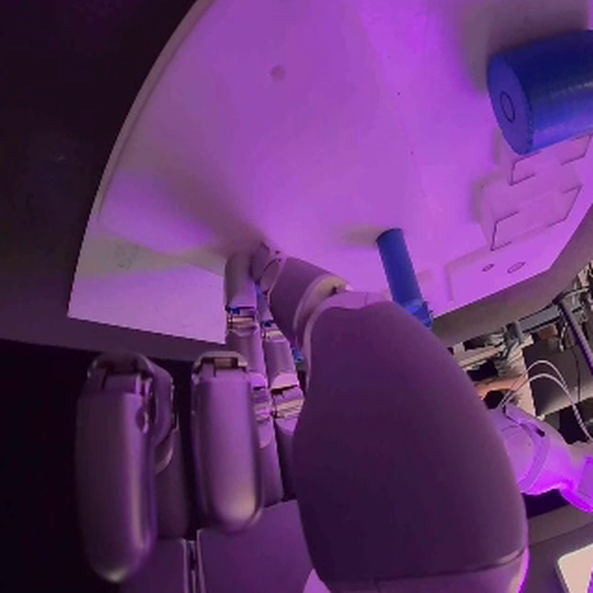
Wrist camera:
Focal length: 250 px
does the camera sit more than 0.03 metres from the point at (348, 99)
Yes
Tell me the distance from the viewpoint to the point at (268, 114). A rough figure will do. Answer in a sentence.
It's roughly 0.08 metres from the lens.
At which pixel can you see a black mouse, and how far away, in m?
This photo doesn't show any black mouse.
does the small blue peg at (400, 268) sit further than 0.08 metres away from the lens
Yes
